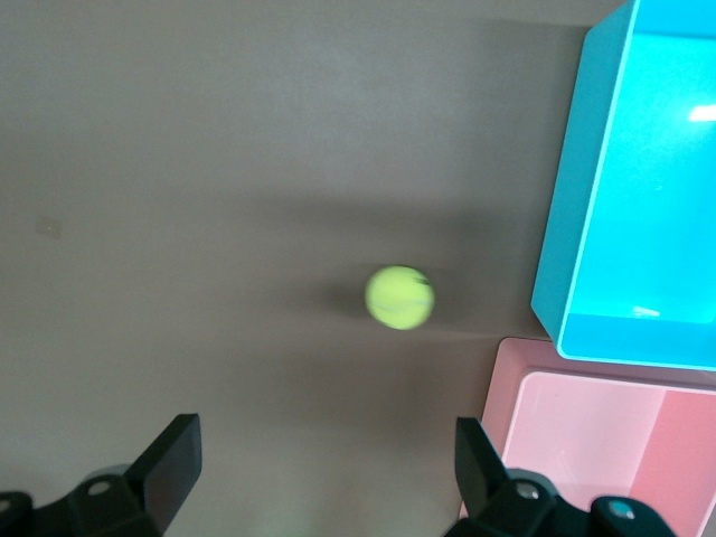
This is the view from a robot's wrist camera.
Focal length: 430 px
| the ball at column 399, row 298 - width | 0.07 m |
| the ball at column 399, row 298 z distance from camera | 0.45 m |
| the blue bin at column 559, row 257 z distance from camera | 0.43 m |
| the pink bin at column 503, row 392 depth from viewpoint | 0.48 m |
